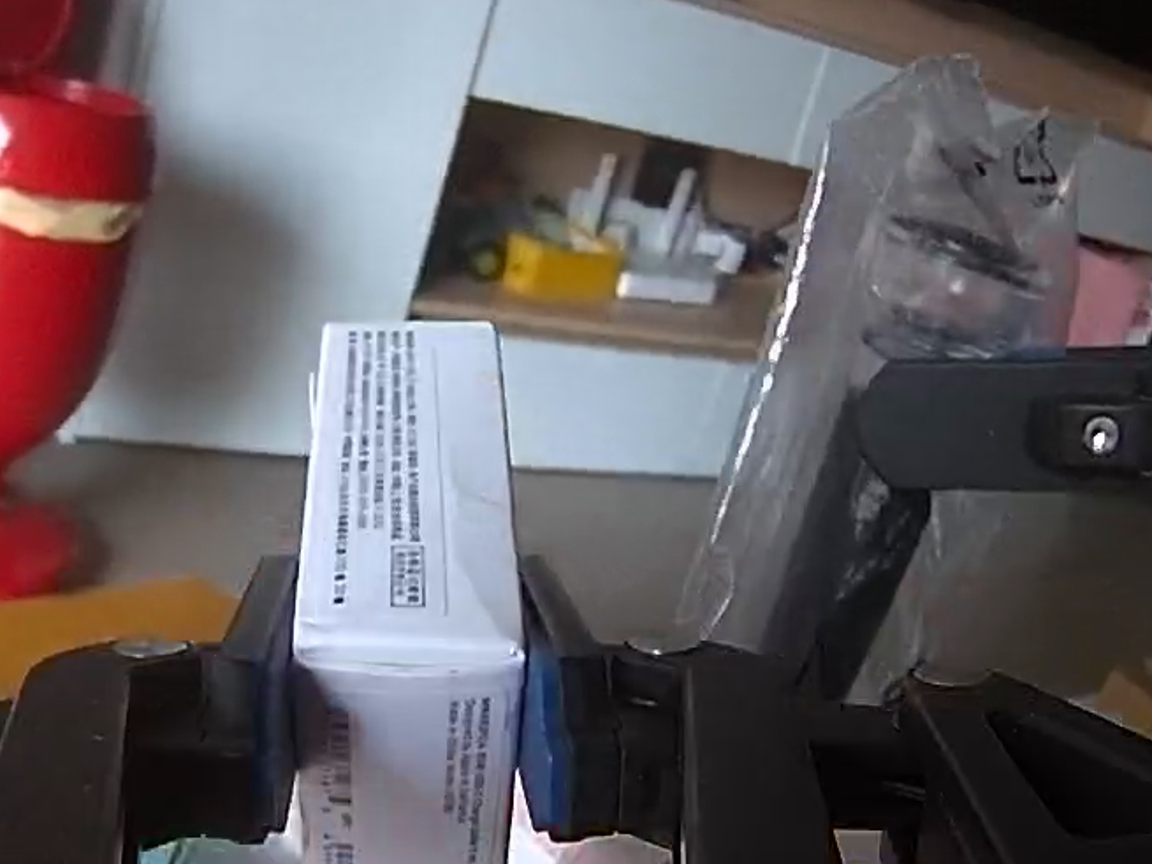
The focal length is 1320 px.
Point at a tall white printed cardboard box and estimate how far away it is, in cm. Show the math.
Position in the image: (410, 516)
Edge pixels: (294, 631), (522, 632)
Span in the image = sqrt((522 - 294)^2 + (632 - 631)^2) = 228 px
Real span: about 2.1 cm
Depth = focal length * real span / span in the image = 1320 * 2.1 / 228 = 12.2 cm
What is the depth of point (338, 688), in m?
0.11
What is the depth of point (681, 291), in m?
2.25
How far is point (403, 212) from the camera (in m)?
1.81
